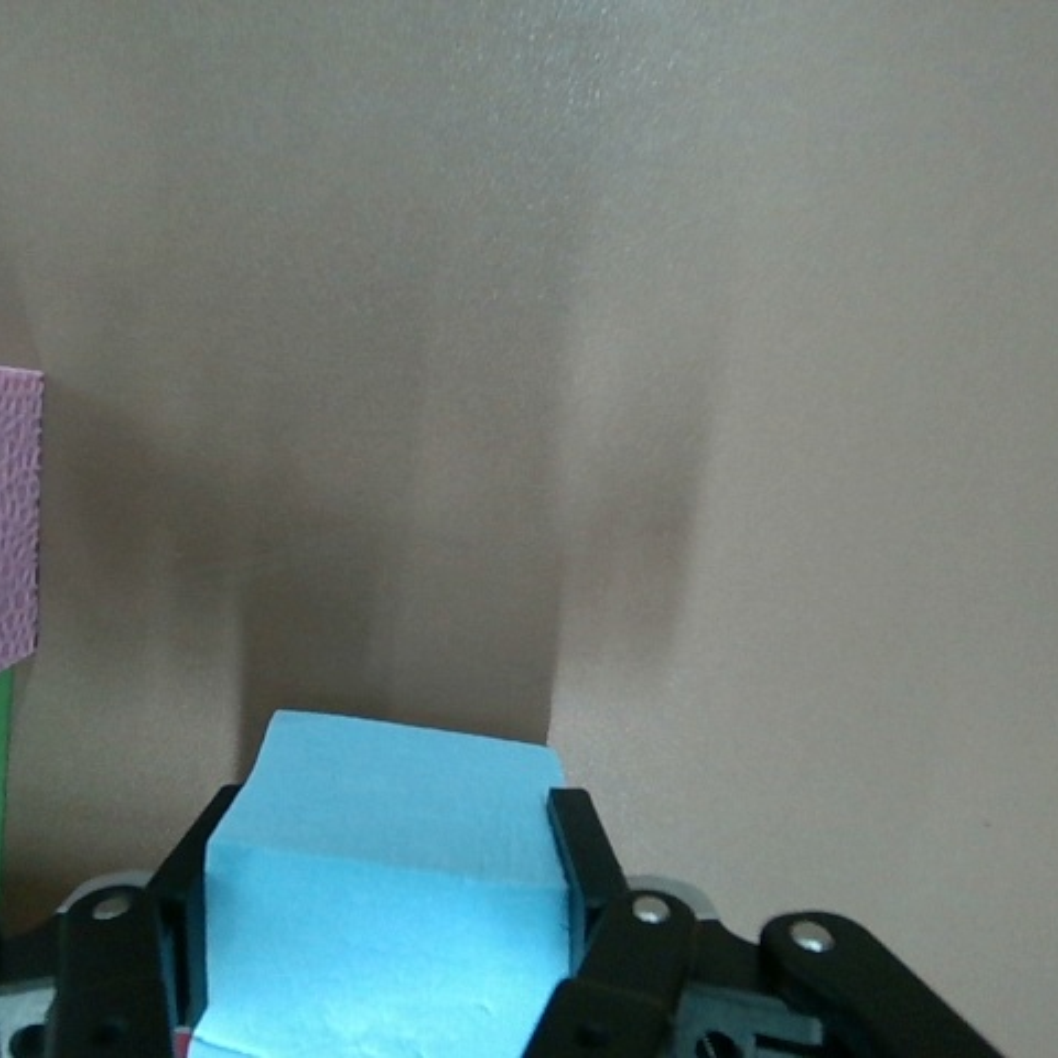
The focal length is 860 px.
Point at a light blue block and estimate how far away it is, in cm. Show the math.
Position in the image: (389, 891)
Edges: (208, 884), (565, 884)
Size in the image = 565 - 208 = 357 px
Real size ≈ 5.2 cm
Distance from the camera = focal length × real size / size in the image = 860 × 5.2 / 357 = 12.5 cm
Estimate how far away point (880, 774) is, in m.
0.19
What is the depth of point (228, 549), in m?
0.18
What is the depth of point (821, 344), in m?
0.18
